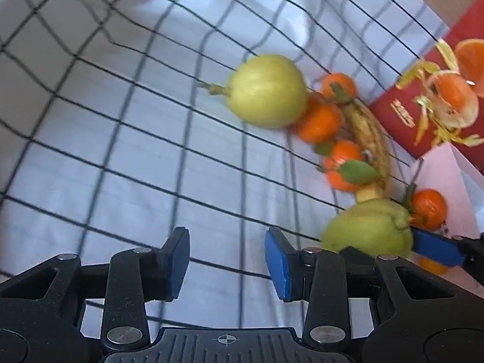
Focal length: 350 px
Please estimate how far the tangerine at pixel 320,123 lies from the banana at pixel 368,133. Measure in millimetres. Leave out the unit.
74
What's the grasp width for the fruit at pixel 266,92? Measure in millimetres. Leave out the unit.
62
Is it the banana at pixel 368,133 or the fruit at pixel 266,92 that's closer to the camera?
fruit
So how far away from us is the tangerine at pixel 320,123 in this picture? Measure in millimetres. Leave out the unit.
290
